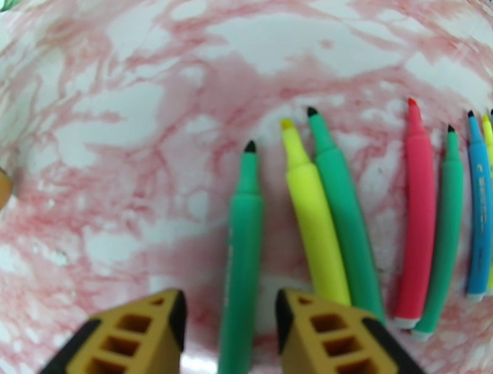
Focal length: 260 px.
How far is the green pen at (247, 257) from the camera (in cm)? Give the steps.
True span ≈ 1.4 cm
Opposite edges: (228, 256), (261, 259)
Span in pixels = √((261 - 228)² + (259 - 256)²) = 33 px
Depth = focal length · true span / span in pixels = 260 · 1.4 / 33 = 11.0 cm
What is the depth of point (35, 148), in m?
0.150
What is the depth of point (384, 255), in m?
0.105
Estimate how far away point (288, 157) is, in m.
0.116
